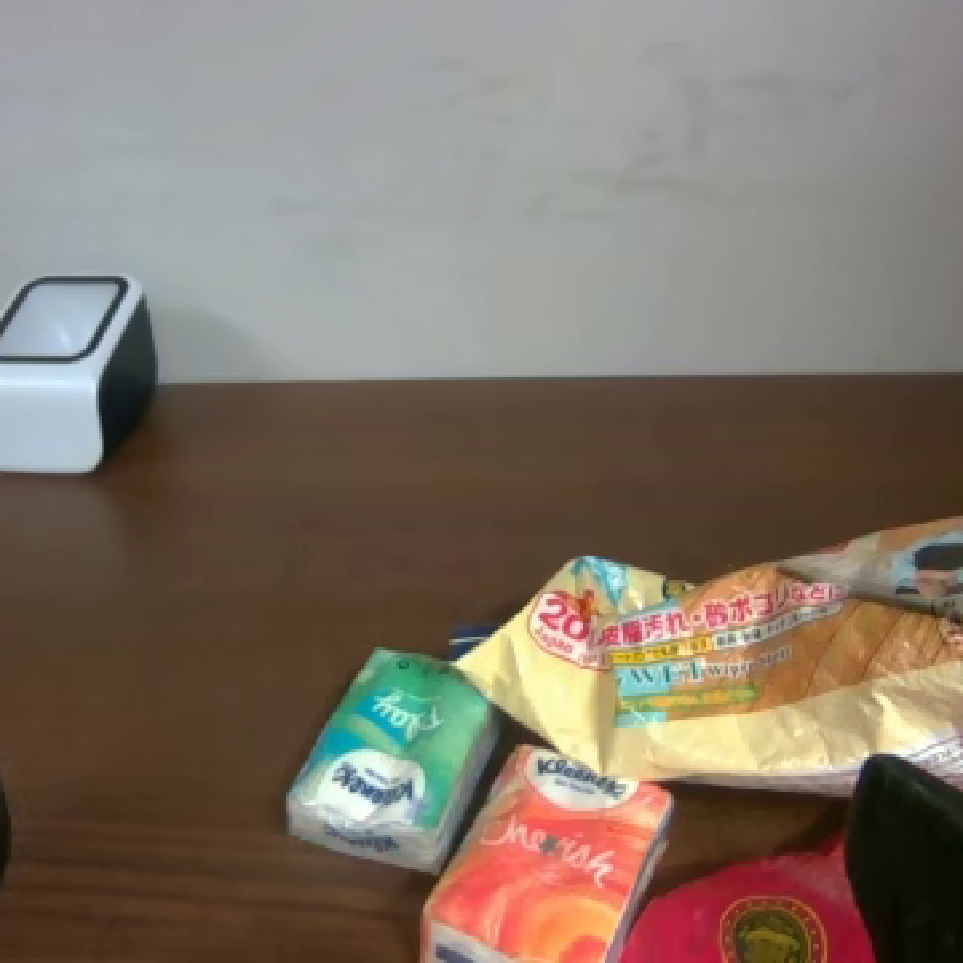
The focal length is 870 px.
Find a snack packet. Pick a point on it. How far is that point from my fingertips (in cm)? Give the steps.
Where the fingertips would meet: at (421, 797), depth ≈ 9.5 cm
Snack packet: at (921, 643), depth ≈ 21.8 cm
Forward = object depth − fingertip depth = 21.8 − 9.5 = 12.3 cm
Right of the fingertips ≈ 12.6 cm
Down from the fingertips ≈ 0.7 cm
Straight-line distance = √(forward² + right² + down²) = √(12.3² + 12.6² + 0.7²) = 17.6 cm
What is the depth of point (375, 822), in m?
0.269
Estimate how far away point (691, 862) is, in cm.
27.6
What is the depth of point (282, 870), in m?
0.281
